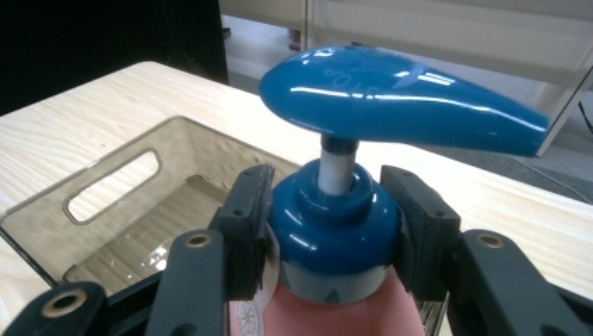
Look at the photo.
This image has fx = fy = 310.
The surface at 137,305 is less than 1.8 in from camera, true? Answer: no
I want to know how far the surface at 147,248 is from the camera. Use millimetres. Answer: about 267 mm
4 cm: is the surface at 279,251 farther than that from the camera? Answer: yes
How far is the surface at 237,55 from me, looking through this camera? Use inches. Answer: about 90 in
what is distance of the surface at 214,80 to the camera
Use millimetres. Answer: about 1485 mm
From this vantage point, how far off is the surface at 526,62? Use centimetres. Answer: about 124 cm
